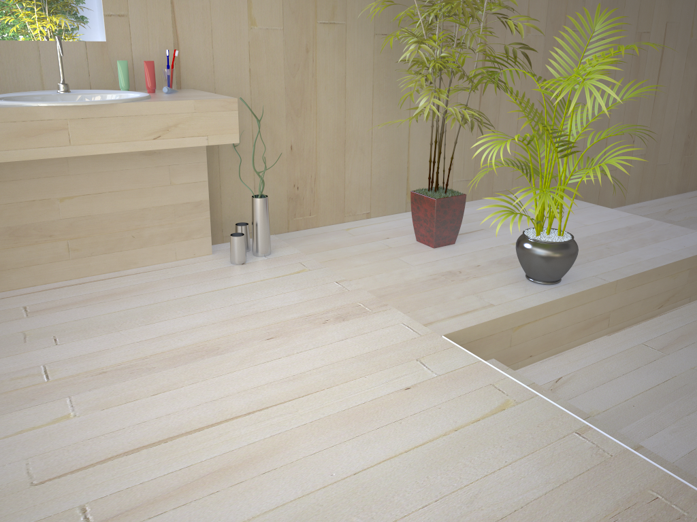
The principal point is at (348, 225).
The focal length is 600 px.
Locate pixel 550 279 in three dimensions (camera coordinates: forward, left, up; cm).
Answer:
(255, -86, -23)

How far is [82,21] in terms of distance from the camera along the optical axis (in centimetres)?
248

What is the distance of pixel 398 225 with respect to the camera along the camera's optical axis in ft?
11.2

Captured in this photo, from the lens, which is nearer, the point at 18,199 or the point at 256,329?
the point at 256,329

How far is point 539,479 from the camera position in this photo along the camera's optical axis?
143 centimetres

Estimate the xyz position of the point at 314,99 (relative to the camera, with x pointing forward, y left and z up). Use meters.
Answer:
(3.15, 0.18, 0.66)

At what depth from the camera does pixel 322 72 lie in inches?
123

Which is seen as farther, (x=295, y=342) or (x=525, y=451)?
(x=295, y=342)

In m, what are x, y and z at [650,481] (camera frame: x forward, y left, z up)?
(1.43, -0.72, -0.61)

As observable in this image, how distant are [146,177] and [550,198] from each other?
1697 millimetres

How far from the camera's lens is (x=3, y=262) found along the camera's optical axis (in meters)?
2.43

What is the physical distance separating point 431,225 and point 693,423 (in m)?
1.38

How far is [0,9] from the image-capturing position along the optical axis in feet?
7.62

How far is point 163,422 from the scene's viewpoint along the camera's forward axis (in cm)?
163

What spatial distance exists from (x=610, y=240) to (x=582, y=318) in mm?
776

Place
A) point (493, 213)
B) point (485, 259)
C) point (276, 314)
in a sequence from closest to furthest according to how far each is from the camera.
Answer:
point (276, 314), point (493, 213), point (485, 259)

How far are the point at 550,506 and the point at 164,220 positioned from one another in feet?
6.57

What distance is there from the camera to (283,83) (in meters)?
3.03

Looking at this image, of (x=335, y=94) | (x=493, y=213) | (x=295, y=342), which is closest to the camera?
(x=295, y=342)

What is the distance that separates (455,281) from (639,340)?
2.86ft

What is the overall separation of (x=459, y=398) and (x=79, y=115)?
1.56 meters

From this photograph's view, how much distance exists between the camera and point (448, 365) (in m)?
1.93

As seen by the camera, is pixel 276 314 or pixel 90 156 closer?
pixel 276 314
